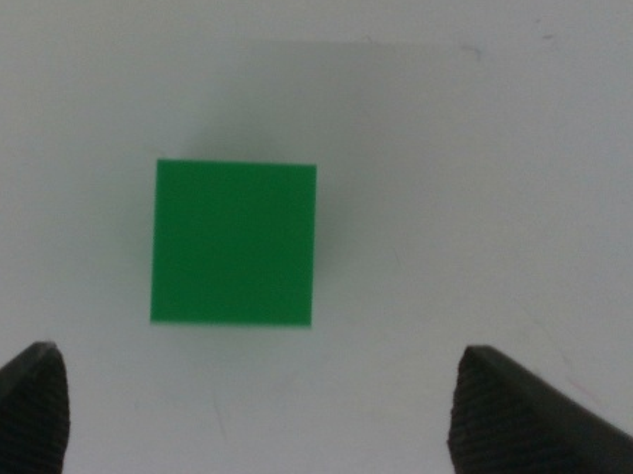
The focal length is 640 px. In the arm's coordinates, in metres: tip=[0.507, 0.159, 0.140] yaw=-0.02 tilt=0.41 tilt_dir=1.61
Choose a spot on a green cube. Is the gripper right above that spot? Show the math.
Green cube: pixel (235, 242)
Spot straight below the gripper: (252, 334)
Offset right in the image ≈ -0.006 m
Offset up in the image ≈ 0.028 m
Image right, in the arm's axes = (cos(yaw), sin(yaw)) = (cos(-0.02), sin(-0.02)) = (1.000, -0.020)
Image up, in the arm's axes = (-sin(yaw), cos(yaw)) = (0.020, 1.000)
Move = offset right * image right + offset up * image up = -0.006 * (1.000, -0.020) + 0.028 * (0.020, 1.000) = (-0.005, 0.028) m
Goal = tip + move = (0.507, 0.159) + (-0.005, 0.028) = (0.502, 0.187) m
Distance to move = sqrt((-0.005)^2 + 0.028^2) = 0.028 m
Lined up (within 0.02 m)? 0.028 >= 0.02, so no
